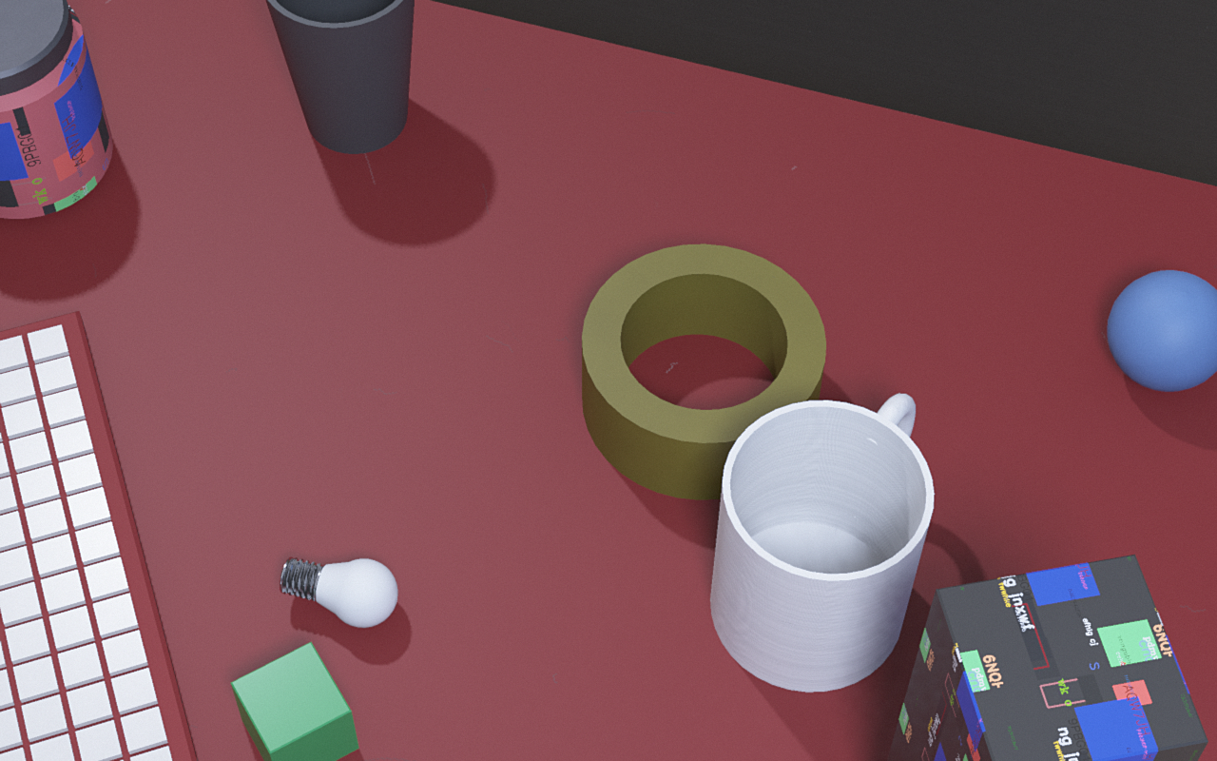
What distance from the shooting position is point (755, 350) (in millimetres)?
1012

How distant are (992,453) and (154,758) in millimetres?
401

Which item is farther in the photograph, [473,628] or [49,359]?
[49,359]

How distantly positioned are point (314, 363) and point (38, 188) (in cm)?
16.5

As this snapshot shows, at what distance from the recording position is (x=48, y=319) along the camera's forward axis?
1.00 m

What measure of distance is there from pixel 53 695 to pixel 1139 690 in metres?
0.46

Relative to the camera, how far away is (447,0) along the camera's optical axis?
1568mm

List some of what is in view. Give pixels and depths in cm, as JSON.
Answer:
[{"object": "mug", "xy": [822, 520], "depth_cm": 95.4}, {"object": "bulb", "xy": [344, 588], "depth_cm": 90.9}]

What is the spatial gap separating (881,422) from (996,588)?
6.96 inches

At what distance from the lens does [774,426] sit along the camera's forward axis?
88.2 cm

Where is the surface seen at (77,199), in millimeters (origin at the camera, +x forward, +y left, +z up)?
(1055, 265, 90)

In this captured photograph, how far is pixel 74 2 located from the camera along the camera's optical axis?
44.93 inches

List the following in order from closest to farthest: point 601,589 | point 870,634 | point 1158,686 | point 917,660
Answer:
1. point 1158,686
2. point 917,660
3. point 870,634
4. point 601,589

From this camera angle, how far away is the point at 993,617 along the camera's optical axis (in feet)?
2.30

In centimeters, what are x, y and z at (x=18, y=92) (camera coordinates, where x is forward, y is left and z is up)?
(98.7, 27.5, 13.4)

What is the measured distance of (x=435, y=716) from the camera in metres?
0.91

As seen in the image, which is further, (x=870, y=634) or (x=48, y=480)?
(x=48, y=480)

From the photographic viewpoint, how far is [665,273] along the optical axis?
981mm
